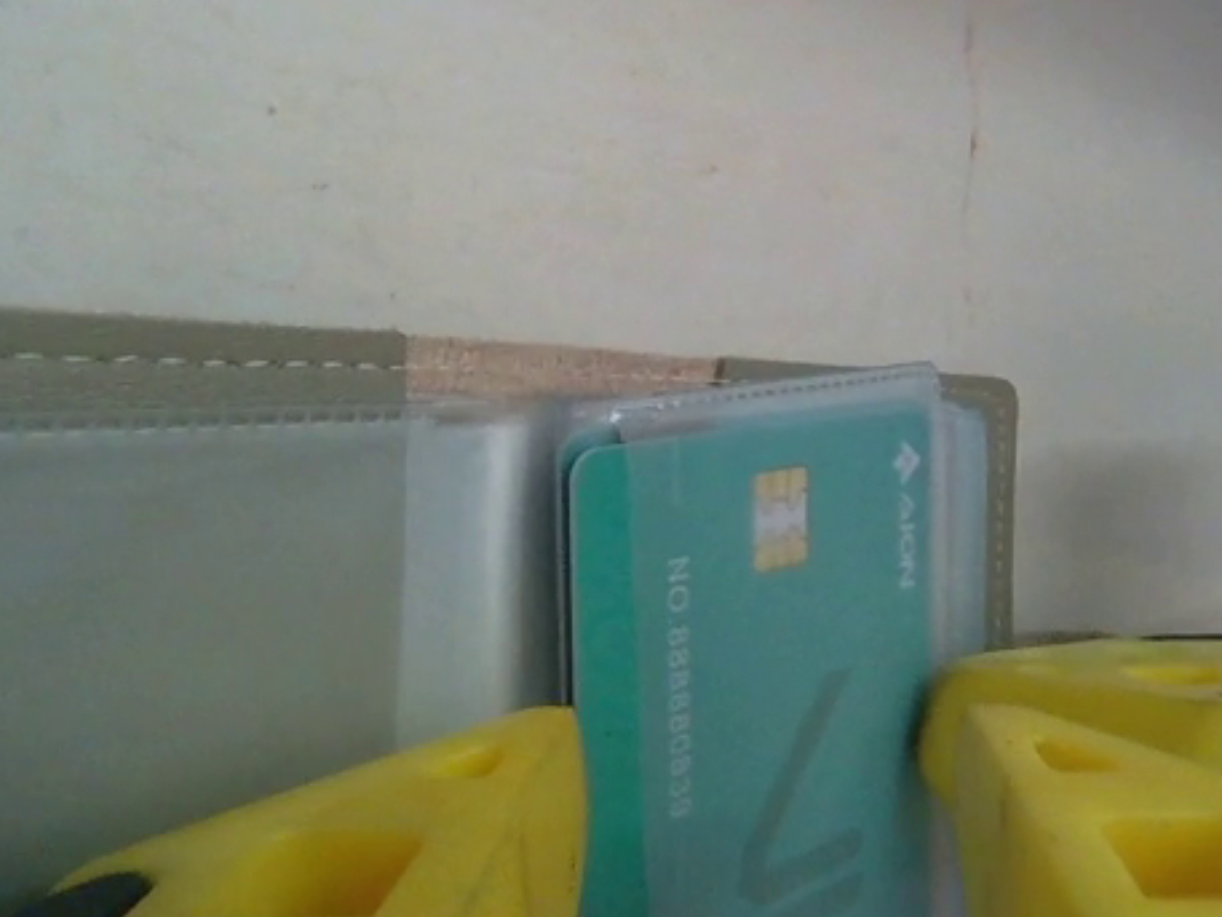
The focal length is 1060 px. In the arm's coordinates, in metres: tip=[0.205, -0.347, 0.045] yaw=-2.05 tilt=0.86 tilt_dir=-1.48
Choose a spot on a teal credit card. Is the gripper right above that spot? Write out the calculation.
Teal credit card: at (752, 557)
Spot straight below the gripper: (630, 705)
Gap right in the picture ≈ 0.017 m
Gap up in the picture ≈ 0.013 m
Picture right, in the arm's axes = (cos(yaw), sin(yaw)) = (cos(-2.05), sin(-2.05)) = (-0.461, -0.887)
Picture up, in the arm's axes = (-sin(yaw), cos(yaw)) = (0.887, -0.461)
Move = gap right × picture right + gap up × picture up = 0.017 × (-0.461, -0.887) + 0.013 × (0.887, -0.461) = (0.004, -0.021) m
New position = tip + move = (0.205, -0.347) + (0.004, -0.021) = (0.209, -0.368) m
Distance to move = √(0.004² + (-0.021)²) = 0.021 m
Lined up (within 0.02 m)? 0.021 ≥ 0.02, so no
